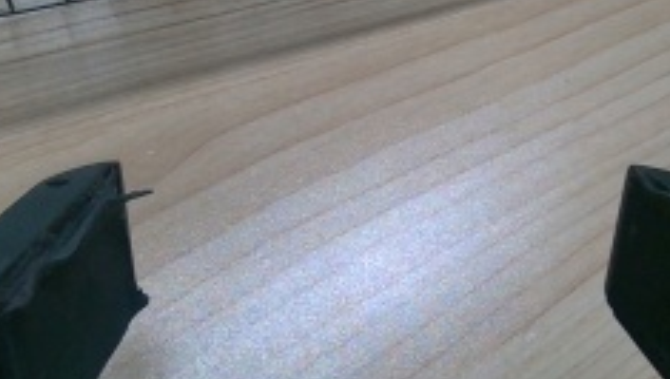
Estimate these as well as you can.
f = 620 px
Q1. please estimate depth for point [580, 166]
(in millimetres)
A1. 168 mm

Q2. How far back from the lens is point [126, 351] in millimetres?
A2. 119 mm

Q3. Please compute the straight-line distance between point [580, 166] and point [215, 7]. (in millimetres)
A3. 111 mm

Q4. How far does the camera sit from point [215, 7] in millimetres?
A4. 178 mm

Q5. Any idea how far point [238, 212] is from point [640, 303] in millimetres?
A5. 84 mm

